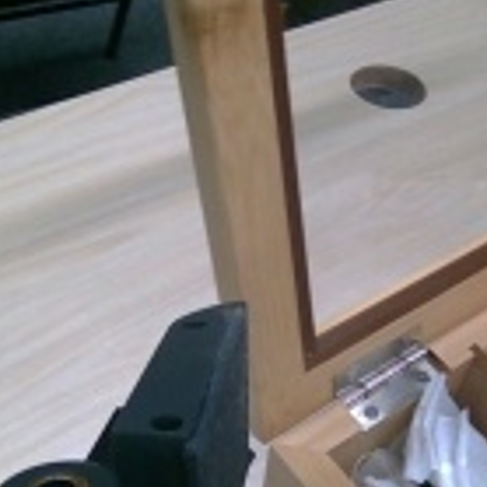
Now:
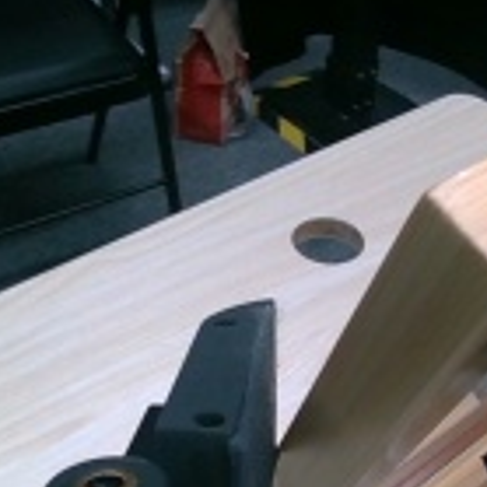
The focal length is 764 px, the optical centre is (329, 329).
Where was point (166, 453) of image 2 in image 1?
on the gripper
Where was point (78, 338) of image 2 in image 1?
[125, 157]
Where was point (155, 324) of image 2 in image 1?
hidden
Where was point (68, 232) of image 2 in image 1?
hidden
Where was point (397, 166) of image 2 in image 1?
[456, 24]
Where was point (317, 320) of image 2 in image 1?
[380, 159]
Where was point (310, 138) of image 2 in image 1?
hidden
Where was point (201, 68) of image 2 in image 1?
out of view
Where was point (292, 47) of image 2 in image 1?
out of view
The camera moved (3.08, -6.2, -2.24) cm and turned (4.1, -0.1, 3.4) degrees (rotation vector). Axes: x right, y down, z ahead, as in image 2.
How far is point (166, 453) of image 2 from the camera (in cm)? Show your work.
Match in image 1: it moves with the camera, so can't triangulate
Estimated depth ≈ 7.5 cm
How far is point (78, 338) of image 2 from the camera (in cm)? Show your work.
Match in image 1: (125, 157)
Lens distortion: small
With the camera's turn undone = (125, 157) rotated by (-4.1, 0.1, -3.4) degrees = (121, 226)
Shift in y = 226 - 338 = -112 px
Pixels from centre = 226 - 329 = -103 px
Depth = (focal length × move down - pixels from centre × move ahead) / shift = (764 × (-6.2) - (-103) × (-2.24)) / (-112) = (-4736.8 - 230.72) / (-112) = -4967.52 / (-112) = 44.4 cm
